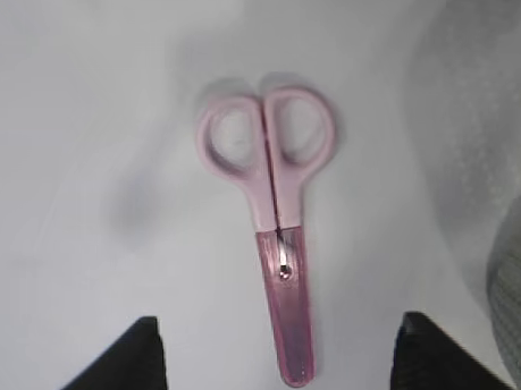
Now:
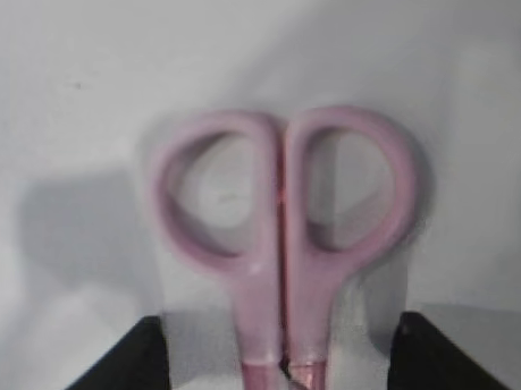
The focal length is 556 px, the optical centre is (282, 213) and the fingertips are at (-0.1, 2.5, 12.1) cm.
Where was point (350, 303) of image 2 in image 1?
[311, 196]
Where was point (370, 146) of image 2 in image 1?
[309, 107]
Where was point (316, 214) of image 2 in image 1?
[285, 148]
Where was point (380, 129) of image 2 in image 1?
[314, 97]
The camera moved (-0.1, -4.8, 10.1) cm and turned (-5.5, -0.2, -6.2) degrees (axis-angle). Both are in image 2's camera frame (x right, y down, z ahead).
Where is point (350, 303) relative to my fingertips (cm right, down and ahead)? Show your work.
Same point in image 1: (311, 196)
Lens distortion: small
Without the rotation = (311, 196) rotated by (5.5, 0.2, 6.2) degrees = (318, 146)
Disparity in y = 146 - 303 = -157 px
Pixels from centre = 146 - 213 = -67 px
Depth = (focal length * move down - pixels from centre * move ahead) / disparity = (556 * (-4.8) - (-67) * 10.1) / (-157) = (-2668.8 - (-676.7)) / (-157) = -1992.1 / (-157) = 12.7 cm
Right of the camera = (x - centre x) * depth / focal length = (350 - 282) * 12.7 / 556 = 1.6 cm
Down from the camera = (y - centre y) * depth / focal length = (303 - 213) * 12.7 / 556 = 2.1 cm
From the fingertips = (right, down, depth) - fingertips = (1.6, 2.1, 12.7) - (-0.1, 2.5, 12.1) = (1.7, -0.4, 0.6) cm
Would the fingertips close on that exact spot? maybe
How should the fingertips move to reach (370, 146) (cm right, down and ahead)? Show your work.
Same point in image 1: (309, 107)
Lens distortion: small
Without the rotation = (309, 107) rotated by (5.5, 0.2, 6.2) degrees = (326, 54)
Disparity in y = 54 - 146 = -92 px
Pixels from centre = 54 - 213 = -159 px
Depth = (focal length * move down - pixels from centre * move ahead) / disparity = (556 * (-4.8) - (-159) * 10.1) / (-92) = (-2668.8 - (-1605.9)) / (-92) = -1062.9 / (-92) = 11.6 cm
Right of the camera = (x - centre x) * depth / focal length = (370 - 282) * 11.6 / 556 = 1.8 cm
Down from the camera = (y - centre y) * depth / focal length = (146 - 213) * 11.6 / 556 = -1.4 cm
From the fingertips = (right, down, depth) - fingertips = (1.8, -1.4, 11.6) - (-0.1, 2.5, 12.1) = (1.9, -3.9, -0.5) cm
Would the fingertips close on that exact spot? no
